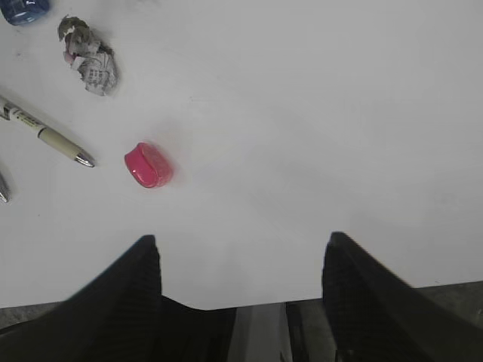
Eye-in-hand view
Would a 20 millimeters slot accommodate the paper widthwise? No.
What's the pink sharpener's width? Measure in mm. No need to be exact. 38 millimeters.
Give me the depth of the pink sharpener. Measure in mm. No need to be exact. 297 millimeters.
Find the distance between the paper and the camera. Measure in mm. No need to be exact. 313 millimeters.
